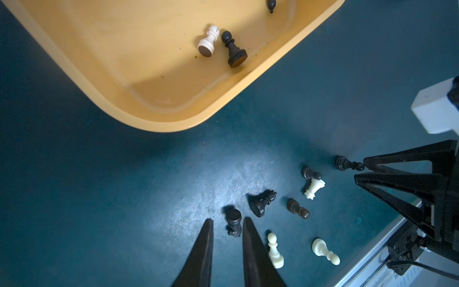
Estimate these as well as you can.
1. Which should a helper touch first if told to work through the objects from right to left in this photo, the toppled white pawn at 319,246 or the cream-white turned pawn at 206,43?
the toppled white pawn
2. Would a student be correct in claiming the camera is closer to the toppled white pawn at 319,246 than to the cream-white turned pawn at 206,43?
no
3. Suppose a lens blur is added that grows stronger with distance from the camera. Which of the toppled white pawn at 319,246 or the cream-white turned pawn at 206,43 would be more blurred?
the toppled white pawn
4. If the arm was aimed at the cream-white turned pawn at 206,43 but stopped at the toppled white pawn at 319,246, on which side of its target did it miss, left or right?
right
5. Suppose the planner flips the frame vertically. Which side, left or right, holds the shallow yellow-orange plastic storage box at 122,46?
left
